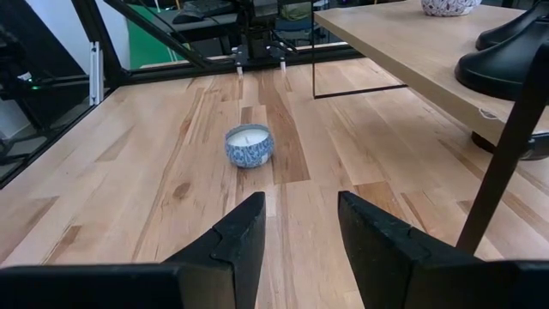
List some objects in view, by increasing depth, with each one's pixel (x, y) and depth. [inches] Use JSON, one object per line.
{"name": "black shoe", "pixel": [500, 70], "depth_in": 5.5}
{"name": "black shoe", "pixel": [489, 39], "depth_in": 7.8}

